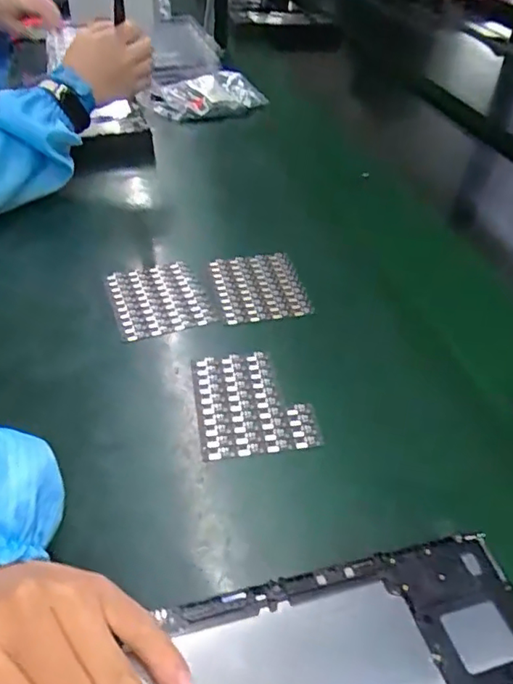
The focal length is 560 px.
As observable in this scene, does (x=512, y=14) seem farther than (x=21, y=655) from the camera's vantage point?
Yes

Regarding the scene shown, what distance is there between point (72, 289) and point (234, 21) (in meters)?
1.17

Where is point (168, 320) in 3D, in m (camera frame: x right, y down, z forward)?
(-0.074, -0.018, 0.479)

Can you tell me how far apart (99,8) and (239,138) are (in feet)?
1.37

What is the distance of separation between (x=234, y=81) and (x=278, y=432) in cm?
69.0

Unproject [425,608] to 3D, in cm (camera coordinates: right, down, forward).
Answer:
(8.3, 13.1, 27.2)

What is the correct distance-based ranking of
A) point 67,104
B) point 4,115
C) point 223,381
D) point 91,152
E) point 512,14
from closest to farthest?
1. point 223,381
2. point 4,115
3. point 67,104
4. point 91,152
5. point 512,14

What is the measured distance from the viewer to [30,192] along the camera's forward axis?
609 millimetres

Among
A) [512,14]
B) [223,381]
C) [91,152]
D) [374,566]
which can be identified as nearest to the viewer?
[374,566]

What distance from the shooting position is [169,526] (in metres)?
0.36

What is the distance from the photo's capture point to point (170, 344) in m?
0.46

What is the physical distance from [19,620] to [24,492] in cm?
8.7

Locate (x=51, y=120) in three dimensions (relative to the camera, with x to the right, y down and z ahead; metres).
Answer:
(-0.217, -0.234, 0.605)

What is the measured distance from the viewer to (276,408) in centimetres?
40.5

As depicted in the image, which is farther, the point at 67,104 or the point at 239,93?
the point at 239,93

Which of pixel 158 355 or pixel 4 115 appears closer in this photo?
pixel 158 355

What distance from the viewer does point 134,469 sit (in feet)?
1.23

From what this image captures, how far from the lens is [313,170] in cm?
84.0

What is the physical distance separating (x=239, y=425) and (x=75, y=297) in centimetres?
21.4

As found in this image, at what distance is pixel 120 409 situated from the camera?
0.40m

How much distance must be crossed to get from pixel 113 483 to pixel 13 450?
0.08 metres

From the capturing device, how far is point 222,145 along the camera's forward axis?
831mm

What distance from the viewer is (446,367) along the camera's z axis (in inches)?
21.07
